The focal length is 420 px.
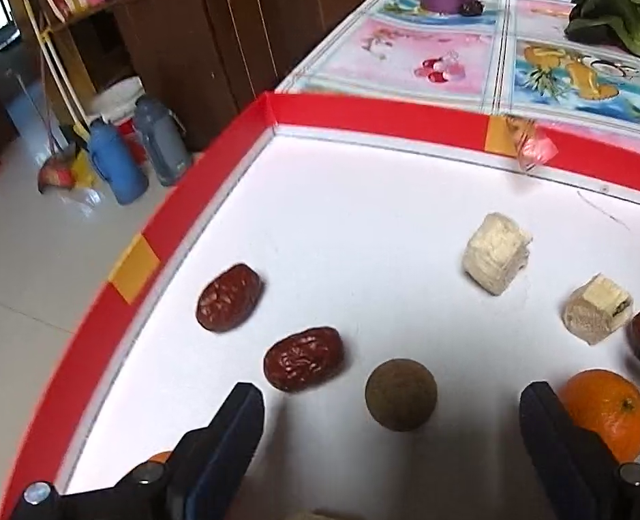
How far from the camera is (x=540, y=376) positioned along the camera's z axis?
0.124 meters

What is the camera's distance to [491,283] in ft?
0.459

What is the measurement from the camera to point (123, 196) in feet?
4.898

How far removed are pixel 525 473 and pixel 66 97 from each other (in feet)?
6.763

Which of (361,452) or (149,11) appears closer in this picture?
(361,452)

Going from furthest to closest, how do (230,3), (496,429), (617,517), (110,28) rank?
(110,28)
(230,3)
(496,429)
(617,517)

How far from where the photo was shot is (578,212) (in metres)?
0.169

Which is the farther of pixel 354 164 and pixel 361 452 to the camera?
pixel 354 164

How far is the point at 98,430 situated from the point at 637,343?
21.0 centimetres

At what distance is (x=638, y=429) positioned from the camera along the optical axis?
0.079 meters

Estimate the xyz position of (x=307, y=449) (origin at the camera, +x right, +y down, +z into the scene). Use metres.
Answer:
(-0.005, 0.059, 0.123)

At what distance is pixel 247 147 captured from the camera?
21.4 centimetres

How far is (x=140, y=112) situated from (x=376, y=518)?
1505mm

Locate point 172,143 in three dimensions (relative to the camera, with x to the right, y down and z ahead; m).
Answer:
(-0.544, -0.420, 1.420)

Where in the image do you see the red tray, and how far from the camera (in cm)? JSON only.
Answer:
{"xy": [142, 269], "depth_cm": 16.4}

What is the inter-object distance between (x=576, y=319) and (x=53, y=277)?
167.1cm

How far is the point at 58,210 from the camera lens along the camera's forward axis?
1652 millimetres

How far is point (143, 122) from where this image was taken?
1.332m
